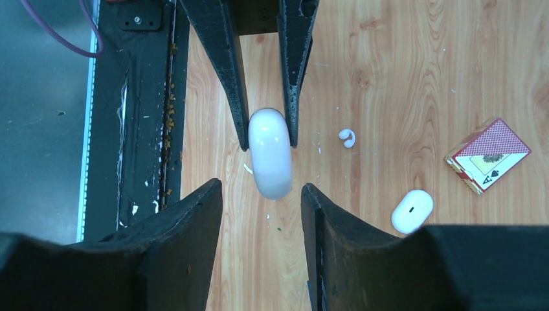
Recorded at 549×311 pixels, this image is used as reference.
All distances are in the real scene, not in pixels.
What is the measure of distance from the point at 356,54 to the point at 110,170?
16.67 inches

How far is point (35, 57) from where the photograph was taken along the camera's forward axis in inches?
17.79

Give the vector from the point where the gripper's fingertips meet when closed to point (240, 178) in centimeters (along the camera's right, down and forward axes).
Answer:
(-4.2, 2.0, 27.7)

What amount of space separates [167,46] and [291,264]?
39.0 centimetres

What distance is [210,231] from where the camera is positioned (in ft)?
0.395

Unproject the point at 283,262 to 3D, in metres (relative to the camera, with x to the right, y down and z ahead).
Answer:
(0.018, 0.163, 0.415)

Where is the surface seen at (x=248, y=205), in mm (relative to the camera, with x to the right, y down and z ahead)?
(-36, 78, 423)

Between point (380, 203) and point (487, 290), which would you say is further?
point (380, 203)

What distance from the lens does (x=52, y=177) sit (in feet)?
1.446

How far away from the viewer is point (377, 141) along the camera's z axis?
0.417 meters

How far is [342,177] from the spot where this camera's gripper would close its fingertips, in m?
0.291

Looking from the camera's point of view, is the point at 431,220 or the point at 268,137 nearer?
the point at 268,137

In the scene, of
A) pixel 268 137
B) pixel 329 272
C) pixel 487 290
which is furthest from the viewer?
pixel 268 137

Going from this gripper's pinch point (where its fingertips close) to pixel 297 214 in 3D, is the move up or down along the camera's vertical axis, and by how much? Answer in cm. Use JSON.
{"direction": "down", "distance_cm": 7.3}

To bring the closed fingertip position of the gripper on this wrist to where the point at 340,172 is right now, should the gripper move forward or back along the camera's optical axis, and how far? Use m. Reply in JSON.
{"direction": "forward", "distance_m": 0.268}

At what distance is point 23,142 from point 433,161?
0.644m

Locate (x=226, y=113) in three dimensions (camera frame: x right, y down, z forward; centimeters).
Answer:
(-7.0, -6.3, 43.2)

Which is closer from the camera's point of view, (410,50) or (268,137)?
(268,137)

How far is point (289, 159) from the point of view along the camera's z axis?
5.96 inches

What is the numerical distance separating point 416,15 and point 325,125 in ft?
0.721

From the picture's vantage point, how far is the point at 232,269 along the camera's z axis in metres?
0.419

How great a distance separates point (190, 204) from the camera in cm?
11.0

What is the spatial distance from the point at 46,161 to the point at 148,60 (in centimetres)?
23.1

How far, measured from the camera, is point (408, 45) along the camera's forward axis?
0.422m

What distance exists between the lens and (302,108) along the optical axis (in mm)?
426

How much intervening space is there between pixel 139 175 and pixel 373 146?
0.364 m

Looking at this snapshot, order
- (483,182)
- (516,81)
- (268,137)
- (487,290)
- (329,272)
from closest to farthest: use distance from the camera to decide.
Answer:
1. (487,290)
2. (329,272)
3. (268,137)
4. (483,182)
5. (516,81)
